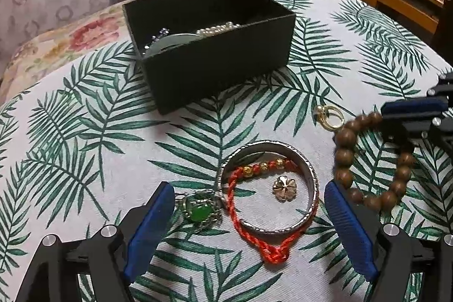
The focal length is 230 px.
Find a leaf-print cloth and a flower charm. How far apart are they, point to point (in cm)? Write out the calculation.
Leaf-print cloth: pixel (81, 148), depth ~ 15.2 cm
Flower charm: pixel (284, 188), depth ~ 13.8 cm
Offset across the image ~ 16.2 cm
Depth offset = 15.2 - 13.8 = 1.4 cm
Straight-line distance = sqrt(offset across the image**2 + depth offset**2) = sqrt(16.2**2 + 1.4**2) = 16.3 cm
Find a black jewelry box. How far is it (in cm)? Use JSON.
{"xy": [180, 75], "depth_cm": 15.4}
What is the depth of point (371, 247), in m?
0.065
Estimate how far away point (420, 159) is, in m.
0.155
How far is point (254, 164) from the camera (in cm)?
14.8
